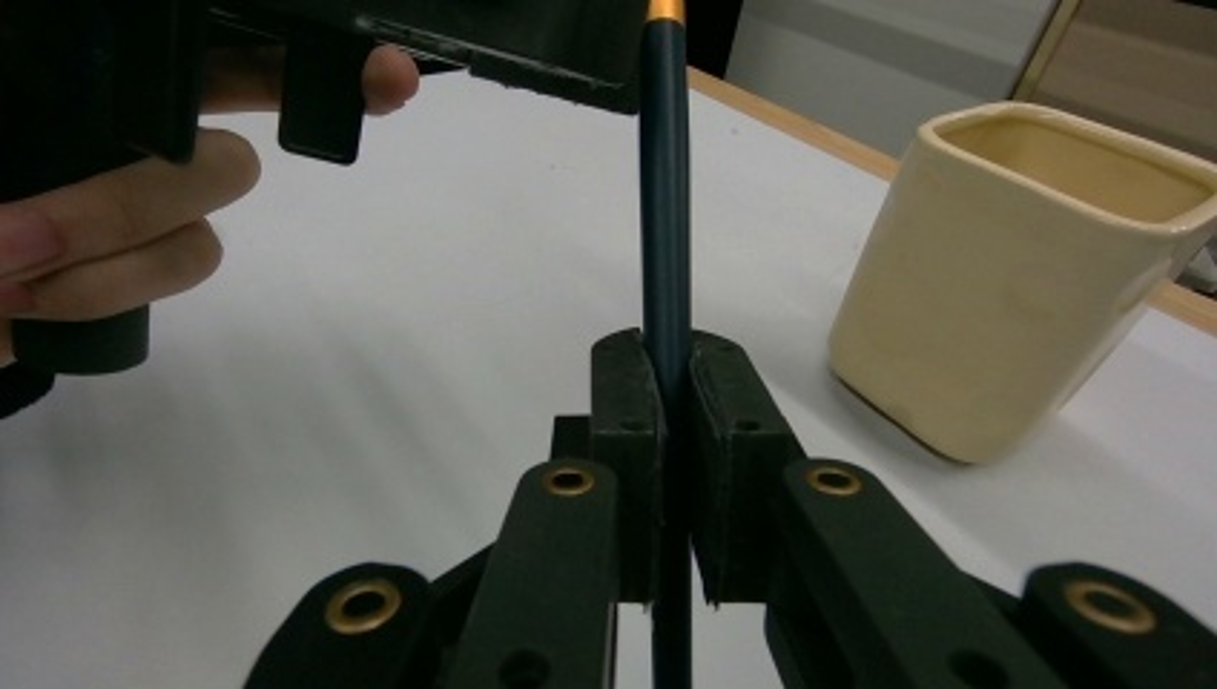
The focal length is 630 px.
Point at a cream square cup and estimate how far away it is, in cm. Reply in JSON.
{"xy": [1046, 213], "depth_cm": 17.9}
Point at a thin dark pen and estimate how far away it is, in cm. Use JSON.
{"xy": [664, 78], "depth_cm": 8.3}
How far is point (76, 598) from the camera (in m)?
0.17
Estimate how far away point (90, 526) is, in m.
0.19
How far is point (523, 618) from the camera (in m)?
0.05
